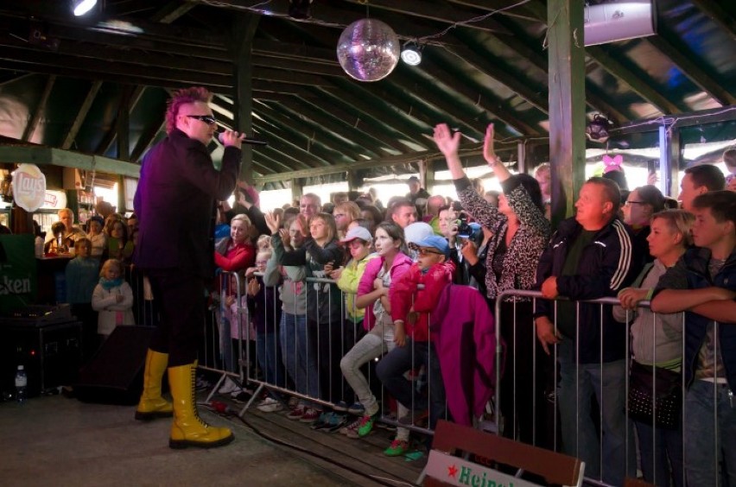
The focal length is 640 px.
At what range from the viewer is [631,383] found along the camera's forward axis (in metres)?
3.46

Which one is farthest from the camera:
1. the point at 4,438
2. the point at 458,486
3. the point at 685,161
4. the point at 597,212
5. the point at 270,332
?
the point at 685,161

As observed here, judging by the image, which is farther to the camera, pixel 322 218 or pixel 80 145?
pixel 80 145

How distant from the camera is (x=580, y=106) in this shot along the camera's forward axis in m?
4.48

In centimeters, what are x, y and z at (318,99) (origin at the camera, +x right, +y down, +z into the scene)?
(-111, -321, 1427)

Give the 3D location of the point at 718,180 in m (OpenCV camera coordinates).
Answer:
(2.20, -0.40, 4.01)

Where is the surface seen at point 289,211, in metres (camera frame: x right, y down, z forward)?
(-0.88, -0.37, 7.23)

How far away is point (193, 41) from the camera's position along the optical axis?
31.3ft

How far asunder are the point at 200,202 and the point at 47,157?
6.74 metres

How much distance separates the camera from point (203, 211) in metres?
4.34

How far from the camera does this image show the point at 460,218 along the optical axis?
5211 millimetres

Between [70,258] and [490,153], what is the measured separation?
5806mm

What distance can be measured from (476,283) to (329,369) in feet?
4.59

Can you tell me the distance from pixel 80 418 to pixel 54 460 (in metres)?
0.99

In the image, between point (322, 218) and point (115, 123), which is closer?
point (322, 218)

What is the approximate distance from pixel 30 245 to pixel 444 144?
16.2 feet

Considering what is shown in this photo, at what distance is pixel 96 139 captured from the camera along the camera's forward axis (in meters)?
16.9

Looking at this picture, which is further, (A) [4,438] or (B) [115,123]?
(B) [115,123]

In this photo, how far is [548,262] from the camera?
3.93m

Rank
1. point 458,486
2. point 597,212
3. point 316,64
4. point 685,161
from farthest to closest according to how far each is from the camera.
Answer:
point 316,64 > point 685,161 > point 597,212 > point 458,486

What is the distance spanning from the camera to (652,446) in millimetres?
3418

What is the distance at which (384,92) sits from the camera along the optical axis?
41.4 feet

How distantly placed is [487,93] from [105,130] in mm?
10624
